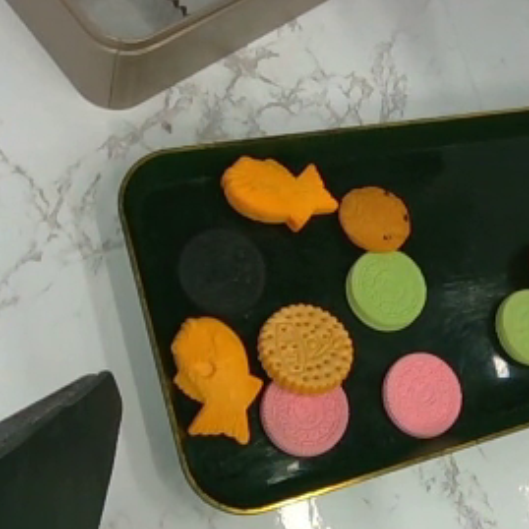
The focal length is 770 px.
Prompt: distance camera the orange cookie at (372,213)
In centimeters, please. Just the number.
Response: 42.1

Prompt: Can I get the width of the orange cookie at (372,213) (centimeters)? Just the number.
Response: 3.8

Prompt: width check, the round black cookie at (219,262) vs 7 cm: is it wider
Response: no

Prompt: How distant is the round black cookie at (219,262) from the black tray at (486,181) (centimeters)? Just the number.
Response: 18.0

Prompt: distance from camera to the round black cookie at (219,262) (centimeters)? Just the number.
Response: 38.3

